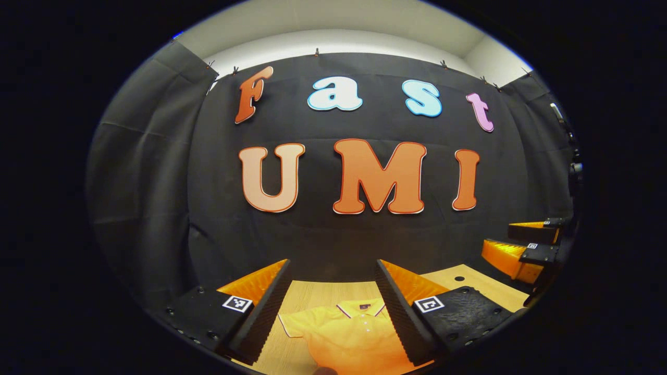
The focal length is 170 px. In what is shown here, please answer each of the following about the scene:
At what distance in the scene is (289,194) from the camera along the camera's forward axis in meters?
0.687

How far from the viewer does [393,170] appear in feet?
2.045

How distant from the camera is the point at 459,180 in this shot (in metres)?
0.589

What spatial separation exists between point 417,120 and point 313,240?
755 millimetres

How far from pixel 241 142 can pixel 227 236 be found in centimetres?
54.3

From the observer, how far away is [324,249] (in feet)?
2.282

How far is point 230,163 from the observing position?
2.356 feet

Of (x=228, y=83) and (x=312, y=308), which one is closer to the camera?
(x=312, y=308)

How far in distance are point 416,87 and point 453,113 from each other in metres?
0.232

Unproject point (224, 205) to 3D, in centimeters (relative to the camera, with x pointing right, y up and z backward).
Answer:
(-54.4, -8.4, -71.1)

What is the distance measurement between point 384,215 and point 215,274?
0.973m

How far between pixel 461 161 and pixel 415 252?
0.516 metres

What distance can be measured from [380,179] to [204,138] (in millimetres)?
962

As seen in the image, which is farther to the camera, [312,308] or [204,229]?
[204,229]

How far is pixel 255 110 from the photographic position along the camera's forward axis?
0.691 meters

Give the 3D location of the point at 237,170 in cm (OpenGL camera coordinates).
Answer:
(-47.1, 11.6, -72.1)

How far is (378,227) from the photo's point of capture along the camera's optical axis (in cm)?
65.8

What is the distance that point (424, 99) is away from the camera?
58.5cm

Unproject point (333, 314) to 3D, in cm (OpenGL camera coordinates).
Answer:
(0.4, -51.0, -44.9)

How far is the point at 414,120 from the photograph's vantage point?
601mm
